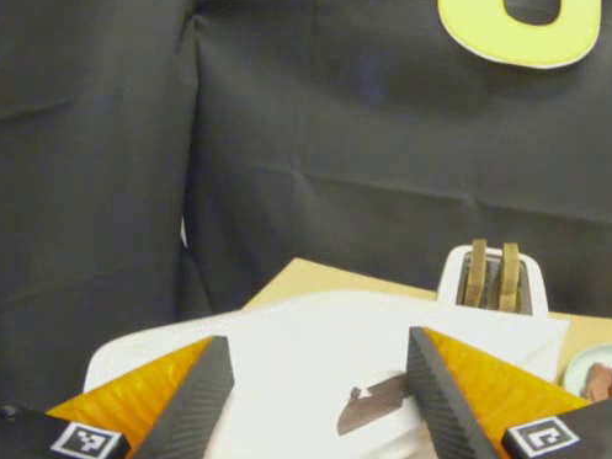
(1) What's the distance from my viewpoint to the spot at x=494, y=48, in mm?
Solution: Roughly 537 mm from the viewpoint.
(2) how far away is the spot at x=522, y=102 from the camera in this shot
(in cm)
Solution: I'd say 55.5 cm.
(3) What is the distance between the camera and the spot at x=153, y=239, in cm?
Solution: It's 87.8 cm away.
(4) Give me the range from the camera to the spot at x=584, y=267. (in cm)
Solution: It's roughly 60.0 cm from the lens.
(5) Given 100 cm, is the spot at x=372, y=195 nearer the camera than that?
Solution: Yep.
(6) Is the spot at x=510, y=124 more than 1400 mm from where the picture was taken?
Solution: Nope.
